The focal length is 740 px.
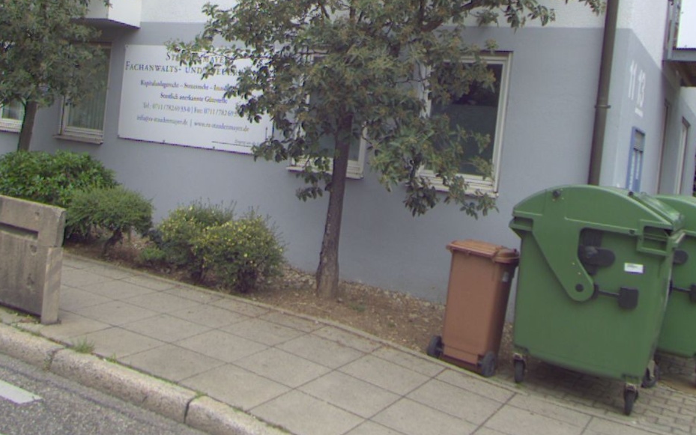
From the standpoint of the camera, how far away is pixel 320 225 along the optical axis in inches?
326

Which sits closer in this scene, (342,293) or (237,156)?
(342,293)

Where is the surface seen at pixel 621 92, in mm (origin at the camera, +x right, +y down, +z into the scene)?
(2463, -1096, 6782)

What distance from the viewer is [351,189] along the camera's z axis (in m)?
8.07

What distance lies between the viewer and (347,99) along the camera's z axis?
6088mm

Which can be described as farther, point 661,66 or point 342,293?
point 661,66

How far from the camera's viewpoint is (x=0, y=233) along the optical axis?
5.39 meters

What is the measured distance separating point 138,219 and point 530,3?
4.11m

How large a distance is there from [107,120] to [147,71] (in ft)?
3.12

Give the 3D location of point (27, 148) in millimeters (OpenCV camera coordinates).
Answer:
(-3986, -822, 8945)

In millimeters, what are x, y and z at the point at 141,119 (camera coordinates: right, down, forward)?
(-2714, -1238, 9492)

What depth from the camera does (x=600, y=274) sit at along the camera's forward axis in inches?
198

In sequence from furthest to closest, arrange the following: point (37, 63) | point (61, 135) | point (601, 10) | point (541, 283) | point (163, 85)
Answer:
point (61, 135) > point (163, 85) > point (37, 63) > point (601, 10) > point (541, 283)

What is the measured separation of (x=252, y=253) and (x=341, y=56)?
191 cm

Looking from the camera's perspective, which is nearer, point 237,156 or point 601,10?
point 601,10

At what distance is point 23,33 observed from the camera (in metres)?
7.67

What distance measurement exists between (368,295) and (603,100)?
282 cm

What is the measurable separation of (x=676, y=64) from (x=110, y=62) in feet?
24.8

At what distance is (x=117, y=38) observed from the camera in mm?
9695

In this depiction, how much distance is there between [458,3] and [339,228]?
2225 millimetres

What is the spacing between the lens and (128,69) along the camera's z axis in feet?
31.5

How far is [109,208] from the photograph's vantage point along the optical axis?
279 inches

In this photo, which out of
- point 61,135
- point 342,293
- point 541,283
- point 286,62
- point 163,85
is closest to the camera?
point 541,283
